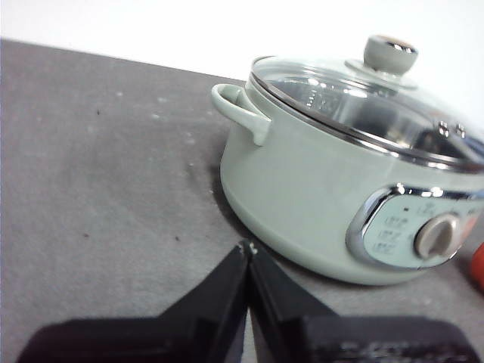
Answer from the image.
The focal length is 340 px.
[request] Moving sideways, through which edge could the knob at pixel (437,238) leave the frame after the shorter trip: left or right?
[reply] right
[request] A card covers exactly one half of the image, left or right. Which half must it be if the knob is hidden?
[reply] right
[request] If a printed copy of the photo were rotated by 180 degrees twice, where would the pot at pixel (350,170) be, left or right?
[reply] right
